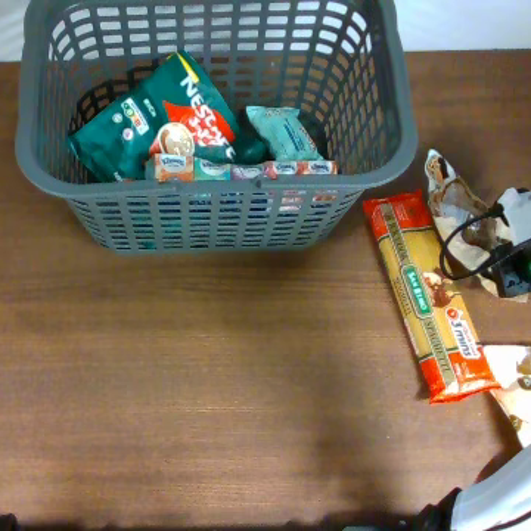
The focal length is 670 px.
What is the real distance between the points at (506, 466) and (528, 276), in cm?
29.0
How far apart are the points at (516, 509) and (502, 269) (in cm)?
33.7
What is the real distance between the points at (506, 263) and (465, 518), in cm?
33.9
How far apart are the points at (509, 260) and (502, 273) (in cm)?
2.0
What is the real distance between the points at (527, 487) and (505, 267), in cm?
34.0
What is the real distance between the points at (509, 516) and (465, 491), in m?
0.073
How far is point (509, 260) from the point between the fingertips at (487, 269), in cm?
10.5
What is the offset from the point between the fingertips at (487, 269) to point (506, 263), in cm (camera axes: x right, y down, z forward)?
-2.2, -0.8, -10.4
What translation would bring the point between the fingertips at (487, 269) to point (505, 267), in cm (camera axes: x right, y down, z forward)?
-2.5, -0.2, -10.5
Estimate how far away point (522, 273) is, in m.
0.839
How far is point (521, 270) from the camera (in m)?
0.840
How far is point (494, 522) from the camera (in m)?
0.633
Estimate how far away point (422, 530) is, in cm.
70.7
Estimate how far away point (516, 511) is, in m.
0.607
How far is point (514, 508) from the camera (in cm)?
60.8
